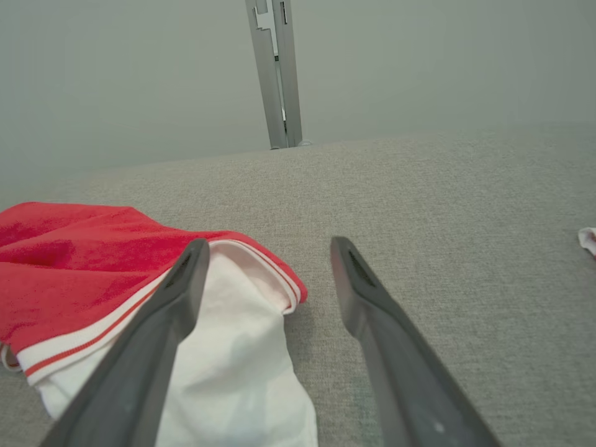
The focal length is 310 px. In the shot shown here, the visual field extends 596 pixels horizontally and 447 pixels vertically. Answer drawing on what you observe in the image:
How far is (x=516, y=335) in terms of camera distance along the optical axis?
0.169 meters

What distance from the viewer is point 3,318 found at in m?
0.145

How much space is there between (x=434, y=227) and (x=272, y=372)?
15.7 centimetres

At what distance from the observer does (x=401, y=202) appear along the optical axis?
261 mm

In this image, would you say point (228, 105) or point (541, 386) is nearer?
point (541, 386)

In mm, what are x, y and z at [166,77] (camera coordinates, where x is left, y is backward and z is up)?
(269, -591, 300)

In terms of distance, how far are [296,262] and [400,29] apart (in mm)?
537

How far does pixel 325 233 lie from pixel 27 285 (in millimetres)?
199

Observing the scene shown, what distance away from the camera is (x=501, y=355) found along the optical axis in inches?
6.37

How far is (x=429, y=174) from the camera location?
29.4cm

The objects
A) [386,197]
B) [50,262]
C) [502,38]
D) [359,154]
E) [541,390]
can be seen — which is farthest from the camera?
[502,38]

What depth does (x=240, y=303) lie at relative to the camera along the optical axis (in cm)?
15.3

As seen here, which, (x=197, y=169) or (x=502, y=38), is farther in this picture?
(x=502, y=38)

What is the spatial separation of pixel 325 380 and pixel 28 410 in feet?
0.542

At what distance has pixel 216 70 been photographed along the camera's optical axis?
0.589 metres

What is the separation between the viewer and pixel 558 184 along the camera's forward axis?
26.9 centimetres

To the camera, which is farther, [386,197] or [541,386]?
[386,197]

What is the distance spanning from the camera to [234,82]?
604 millimetres

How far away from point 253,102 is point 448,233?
51.7cm

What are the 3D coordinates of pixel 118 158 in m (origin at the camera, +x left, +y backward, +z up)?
(0.441, -0.696, 0.162)

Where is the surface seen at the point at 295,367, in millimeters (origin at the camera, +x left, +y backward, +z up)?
(1, -161, -76)

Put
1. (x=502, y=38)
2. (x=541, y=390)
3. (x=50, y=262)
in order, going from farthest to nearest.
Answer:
(x=502, y=38), (x=50, y=262), (x=541, y=390)

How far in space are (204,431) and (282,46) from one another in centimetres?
61.2
